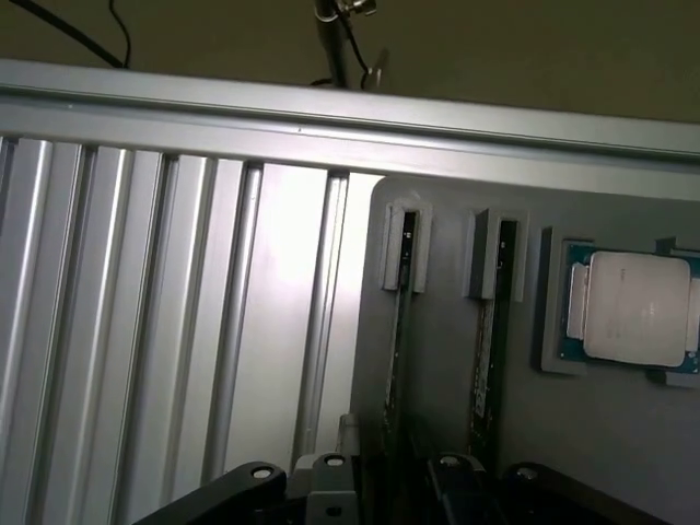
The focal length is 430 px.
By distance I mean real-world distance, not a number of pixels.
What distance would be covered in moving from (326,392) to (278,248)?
6.7 centimetres

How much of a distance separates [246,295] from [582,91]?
3.671 feet

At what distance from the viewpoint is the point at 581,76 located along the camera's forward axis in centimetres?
102.9

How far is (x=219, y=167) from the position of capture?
0.200 meters

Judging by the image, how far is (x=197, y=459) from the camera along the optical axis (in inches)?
7.50

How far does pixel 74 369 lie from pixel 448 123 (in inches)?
8.07

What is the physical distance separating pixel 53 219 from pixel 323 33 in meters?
0.301

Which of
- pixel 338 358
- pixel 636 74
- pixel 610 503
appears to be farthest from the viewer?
pixel 636 74

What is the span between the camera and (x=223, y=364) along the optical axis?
0.196 metres

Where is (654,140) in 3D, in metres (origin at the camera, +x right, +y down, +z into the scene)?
(0.133, -0.055, 0.185)

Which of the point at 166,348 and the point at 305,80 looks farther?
the point at 305,80

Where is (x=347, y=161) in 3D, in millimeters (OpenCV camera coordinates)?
(-1, -48, 194)

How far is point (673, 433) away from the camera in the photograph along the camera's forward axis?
0.554 feet

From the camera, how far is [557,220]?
0.580 ft

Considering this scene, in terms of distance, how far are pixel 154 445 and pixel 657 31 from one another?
1.344m

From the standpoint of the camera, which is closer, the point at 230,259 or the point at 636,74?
the point at 230,259

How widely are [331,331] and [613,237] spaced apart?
12.4 centimetres

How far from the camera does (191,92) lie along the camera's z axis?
20.0 centimetres

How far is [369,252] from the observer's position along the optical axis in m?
0.183

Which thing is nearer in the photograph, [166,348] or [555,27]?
[166,348]

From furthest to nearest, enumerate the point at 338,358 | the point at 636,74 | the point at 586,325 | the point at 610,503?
the point at 636,74 → the point at 338,358 → the point at 586,325 → the point at 610,503

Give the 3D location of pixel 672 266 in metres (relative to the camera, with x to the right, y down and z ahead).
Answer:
(0.123, -0.001, 0.162)

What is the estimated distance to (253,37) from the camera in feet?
3.538
